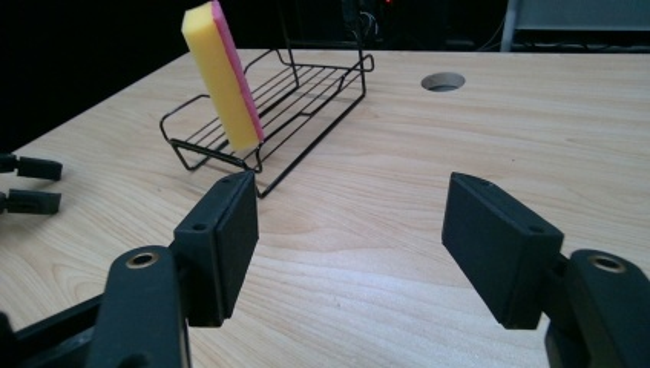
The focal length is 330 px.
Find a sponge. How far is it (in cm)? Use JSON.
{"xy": [206, 32], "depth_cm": 23.7}
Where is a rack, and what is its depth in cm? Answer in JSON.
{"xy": [310, 94], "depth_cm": 43.9}
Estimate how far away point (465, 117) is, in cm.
33.2
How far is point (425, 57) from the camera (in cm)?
45.4
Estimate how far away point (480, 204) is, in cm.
8.4
